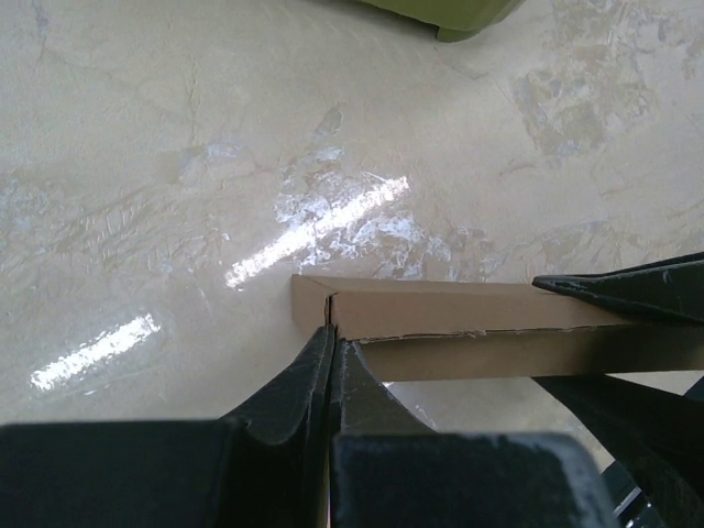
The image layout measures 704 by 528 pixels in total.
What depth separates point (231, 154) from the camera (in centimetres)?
28.2

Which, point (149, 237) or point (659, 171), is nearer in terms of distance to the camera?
point (149, 237)

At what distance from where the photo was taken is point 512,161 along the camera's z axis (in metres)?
0.336

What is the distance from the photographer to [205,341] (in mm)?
264

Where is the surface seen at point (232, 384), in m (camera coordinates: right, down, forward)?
(-0.078, 0.073, 0.265)

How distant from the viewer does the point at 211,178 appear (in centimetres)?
27.7

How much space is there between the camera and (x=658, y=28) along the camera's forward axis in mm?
393

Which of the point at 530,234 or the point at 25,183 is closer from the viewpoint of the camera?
the point at 25,183

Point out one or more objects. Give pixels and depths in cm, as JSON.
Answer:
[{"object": "box", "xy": [462, 311], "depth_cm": 16.3}]

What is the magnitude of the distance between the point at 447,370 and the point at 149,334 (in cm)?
18.4

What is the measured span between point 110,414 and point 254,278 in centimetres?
11.4

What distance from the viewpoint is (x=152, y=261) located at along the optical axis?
0.262m

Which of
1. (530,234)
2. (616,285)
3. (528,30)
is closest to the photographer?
(616,285)

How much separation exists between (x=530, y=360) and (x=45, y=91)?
310mm

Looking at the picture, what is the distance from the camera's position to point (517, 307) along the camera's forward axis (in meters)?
0.169

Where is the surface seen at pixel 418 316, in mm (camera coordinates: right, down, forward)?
(22, 18, 157)

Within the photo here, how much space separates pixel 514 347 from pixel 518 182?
7.97 inches

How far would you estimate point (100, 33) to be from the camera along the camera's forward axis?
0.886ft
